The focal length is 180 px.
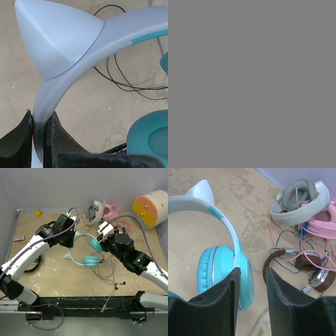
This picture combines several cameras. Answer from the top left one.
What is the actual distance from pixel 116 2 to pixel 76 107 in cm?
22.6

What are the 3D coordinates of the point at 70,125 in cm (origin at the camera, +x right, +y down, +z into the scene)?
(-3.1, 9.0, 39.8)

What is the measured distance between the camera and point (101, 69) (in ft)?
1.276

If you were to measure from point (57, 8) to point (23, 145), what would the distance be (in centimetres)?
7.1

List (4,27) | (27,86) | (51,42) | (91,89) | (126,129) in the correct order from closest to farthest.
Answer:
(51,42)
(4,27)
(27,86)
(91,89)
(126,129)

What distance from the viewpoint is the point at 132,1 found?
14.77 inches

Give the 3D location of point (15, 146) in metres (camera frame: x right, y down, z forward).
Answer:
(-0.029, 0.026, 0.072)

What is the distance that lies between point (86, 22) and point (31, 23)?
3.0 centimetres

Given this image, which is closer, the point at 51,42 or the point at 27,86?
the point at 51,42

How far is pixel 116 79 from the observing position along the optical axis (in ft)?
1.325

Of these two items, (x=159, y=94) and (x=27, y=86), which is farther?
(x=159, y=94)

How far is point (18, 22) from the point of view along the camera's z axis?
9.8cm

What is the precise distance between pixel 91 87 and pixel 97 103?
3.8 centimetres

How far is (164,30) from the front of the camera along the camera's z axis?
0.097m

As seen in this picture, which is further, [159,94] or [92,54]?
[159,94]

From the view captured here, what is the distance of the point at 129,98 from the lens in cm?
42.2

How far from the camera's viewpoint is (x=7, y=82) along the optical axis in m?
0.341

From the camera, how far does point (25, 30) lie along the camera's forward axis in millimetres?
97

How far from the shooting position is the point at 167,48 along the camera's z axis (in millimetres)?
419

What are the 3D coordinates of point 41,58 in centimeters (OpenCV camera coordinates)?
(-2.4, -1.5, 10.0)

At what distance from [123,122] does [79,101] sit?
118 millimetres

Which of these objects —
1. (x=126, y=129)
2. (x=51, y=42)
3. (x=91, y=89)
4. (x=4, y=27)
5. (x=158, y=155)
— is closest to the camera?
(x=51, y=42)
